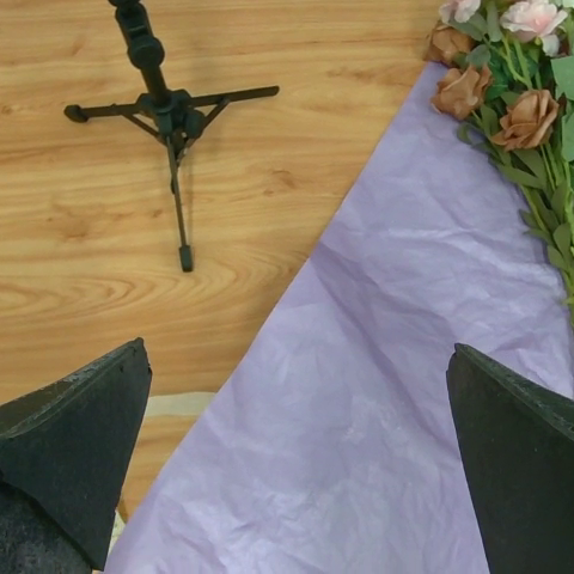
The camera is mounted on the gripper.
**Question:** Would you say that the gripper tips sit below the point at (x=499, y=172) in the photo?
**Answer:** Yes.

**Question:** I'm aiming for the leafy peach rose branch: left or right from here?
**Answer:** right

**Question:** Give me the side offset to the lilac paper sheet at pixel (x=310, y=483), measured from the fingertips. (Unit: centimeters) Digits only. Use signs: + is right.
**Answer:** +0.6

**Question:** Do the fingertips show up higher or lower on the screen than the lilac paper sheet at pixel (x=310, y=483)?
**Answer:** Higher.

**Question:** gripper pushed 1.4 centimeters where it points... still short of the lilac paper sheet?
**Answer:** Yes.

